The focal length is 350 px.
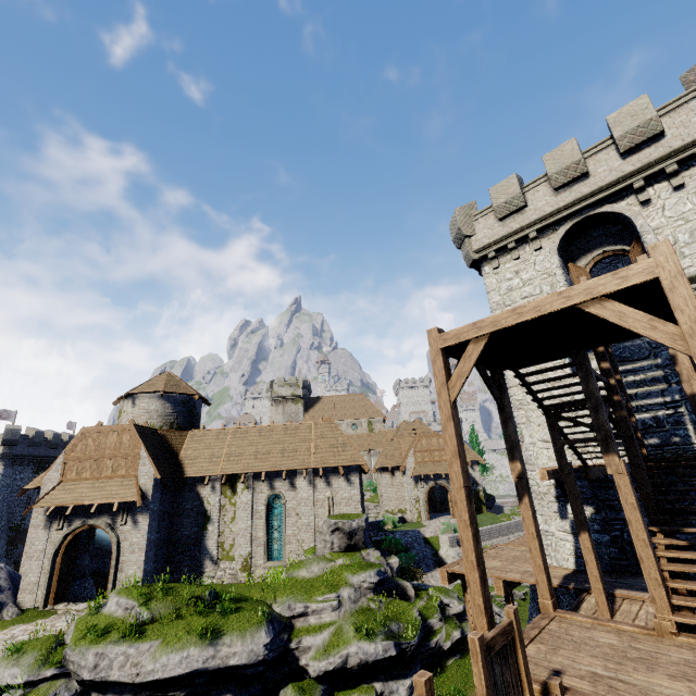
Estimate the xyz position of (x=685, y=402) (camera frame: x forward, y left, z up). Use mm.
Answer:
(11859, -11507, -1872)

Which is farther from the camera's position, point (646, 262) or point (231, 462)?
point (231, 462)

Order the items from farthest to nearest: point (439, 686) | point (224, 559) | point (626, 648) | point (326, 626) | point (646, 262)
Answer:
1. point (224, 559)
2. point (439, 686)
3. point (326, 626)
4. point (626, 648)
5. point (646, 262)

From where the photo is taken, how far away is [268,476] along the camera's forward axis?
22.8m

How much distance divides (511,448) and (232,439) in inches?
800

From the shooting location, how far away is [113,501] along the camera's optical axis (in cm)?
1886

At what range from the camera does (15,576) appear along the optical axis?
64.7 ft

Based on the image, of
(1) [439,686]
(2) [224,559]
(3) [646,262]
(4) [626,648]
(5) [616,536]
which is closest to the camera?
(3) [646,262]

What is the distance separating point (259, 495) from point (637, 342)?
70.1 ft

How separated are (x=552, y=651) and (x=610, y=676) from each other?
0.95 meters

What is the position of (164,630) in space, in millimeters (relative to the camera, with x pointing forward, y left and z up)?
(12836, 6759, -10409)

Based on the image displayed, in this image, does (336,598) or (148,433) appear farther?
(148,433)

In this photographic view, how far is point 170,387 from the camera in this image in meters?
25.8

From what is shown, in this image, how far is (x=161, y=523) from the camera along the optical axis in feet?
68.1

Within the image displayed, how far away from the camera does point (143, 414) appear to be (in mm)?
24469

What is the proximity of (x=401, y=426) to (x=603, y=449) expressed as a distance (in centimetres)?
4511

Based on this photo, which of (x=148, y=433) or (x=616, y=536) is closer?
(x=616, y=536)

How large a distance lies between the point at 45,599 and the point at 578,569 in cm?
2485

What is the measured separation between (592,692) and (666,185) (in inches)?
650

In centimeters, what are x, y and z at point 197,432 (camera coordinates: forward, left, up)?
(2516, 1089, -609)

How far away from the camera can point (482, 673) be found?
383 cm

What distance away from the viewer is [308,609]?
581 inches

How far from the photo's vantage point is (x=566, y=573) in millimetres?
12031
